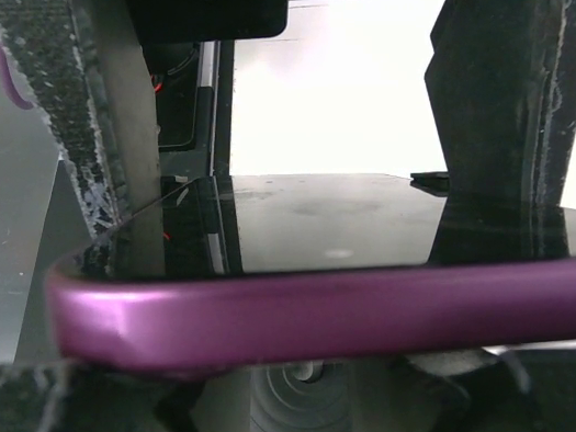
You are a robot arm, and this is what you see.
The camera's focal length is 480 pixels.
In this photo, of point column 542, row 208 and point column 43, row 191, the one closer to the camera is point column 542, row 208.
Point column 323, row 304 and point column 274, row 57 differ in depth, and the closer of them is point column 323, row 304.
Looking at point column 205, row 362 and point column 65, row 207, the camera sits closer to point column 205, row 362.
